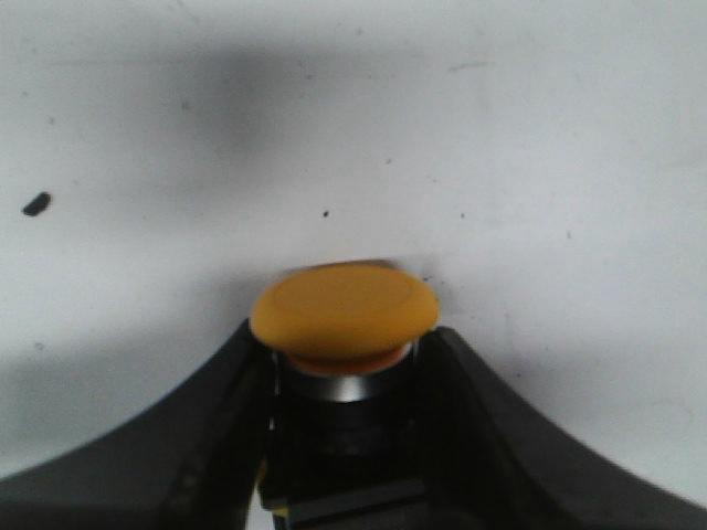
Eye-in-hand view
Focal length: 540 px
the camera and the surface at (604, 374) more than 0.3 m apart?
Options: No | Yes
No
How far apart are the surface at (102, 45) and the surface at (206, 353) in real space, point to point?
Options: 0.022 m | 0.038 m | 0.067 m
0.067 m
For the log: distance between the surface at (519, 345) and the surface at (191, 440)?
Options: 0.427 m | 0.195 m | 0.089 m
0.089 m
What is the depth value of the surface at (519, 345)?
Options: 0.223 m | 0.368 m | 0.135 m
0.135 m
